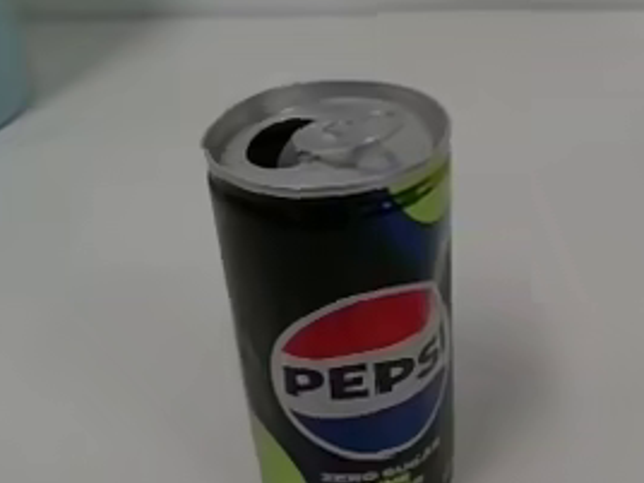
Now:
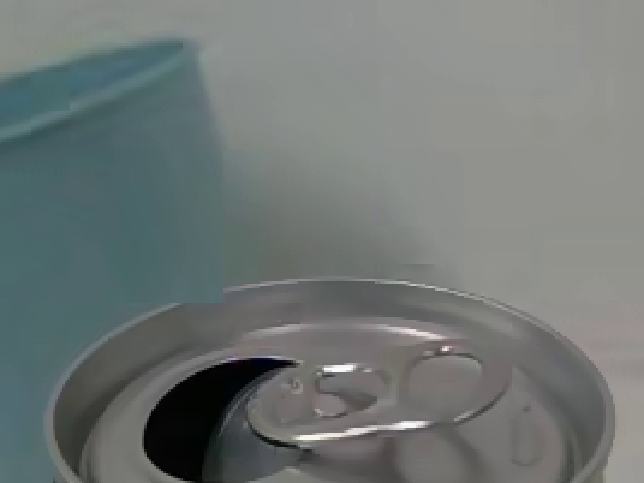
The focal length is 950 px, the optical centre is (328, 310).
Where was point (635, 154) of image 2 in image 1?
out of view
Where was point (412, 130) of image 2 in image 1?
out of view
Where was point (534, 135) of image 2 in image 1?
out of view
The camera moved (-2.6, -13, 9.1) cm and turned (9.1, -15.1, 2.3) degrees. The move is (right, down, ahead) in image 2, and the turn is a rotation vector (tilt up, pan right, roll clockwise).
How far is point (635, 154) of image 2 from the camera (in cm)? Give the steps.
Same point in image 1: out of view, so can't triangulate
Depth ≈ 44.0 cm
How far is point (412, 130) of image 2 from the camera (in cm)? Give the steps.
Same point in image 1: out of view, so can't triangulate
Depth ≈ 47.6 cm
